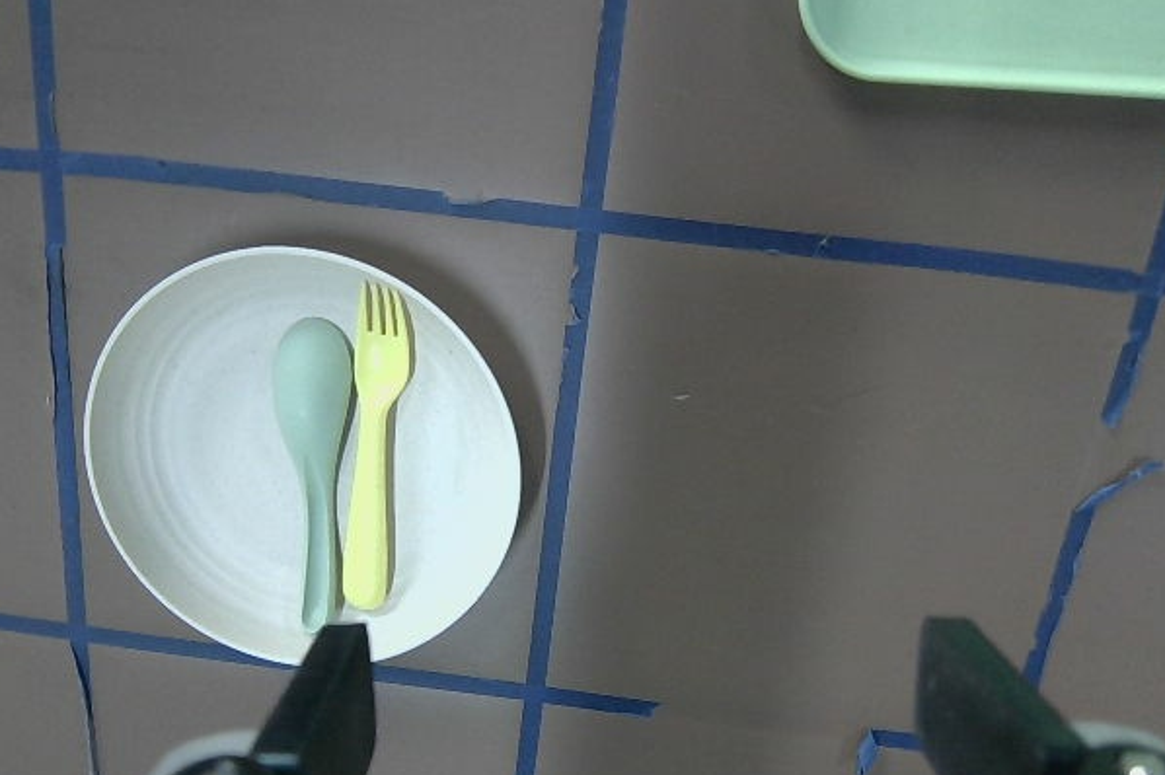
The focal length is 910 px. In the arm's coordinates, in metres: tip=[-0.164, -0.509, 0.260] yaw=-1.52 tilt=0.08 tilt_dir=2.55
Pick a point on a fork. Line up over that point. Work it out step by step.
Fork: at (380, 351)
Going straight down, the gripper lands at: (641, 359)
Gap right in the picture ≈ -0.114 m
Gap up in the picture ≈ 0.007 m
Picture right, in the arm's axes = (cos(yaw), sin(yaw)) = (cos(-1.52), sin(-1.52)) = (0.051, -0.999)
Picture up, in the arm's axes = (-sin(yaw), cos(yaw)) = (0.999, 0.051)
Move = gap right * picture right + gap up * picture up = -0.114 * (0.051, -0.999) + 0.007 * (0.999, 0.051) = (0.001, 0.114) m
Target = tip + move = (-0.164, -0.509) + (0.001, 0.114) = (-0.163, -0.395) m
Distance to move = sqrt(0.001^2 + 0.114^2) = 0.114 m
Lined up before moving (within 0.02 m)? 0.114 >= 0.02, so no
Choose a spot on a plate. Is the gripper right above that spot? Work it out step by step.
Plate: at (195, 487)
Going straight down, the gripper lands at: (641, 359)
Gap right in the picture ≈ -0.211 m
Gap up in the picture ≈ -0.059 m
Picture right, in the arm's axes = (cos(yaw), sin(yaw)) = (cos(-1.52), sin(-1.52)) = (0.051, -0.999)
Picture up, in the arm's axes = (-sin(yaw), cos(yaw)) = (0.999, 0.051)
Move = gap right * picture right + gap up * picture up = -0.211 * (0.051, -0.999) + (-0.059) * (0.999, 0.051) = (-0.070, 0.208) m
Target = tip + move = (-0.164, -0.509) + (-0.070, 0.208) = (-0.234, -0.301) m
Distance to move = sqrt((-0.070)^2 + 0.208^2) = 0.219 m
Lined up (within 0.02 m)? 0.219 >= 0.02, so no
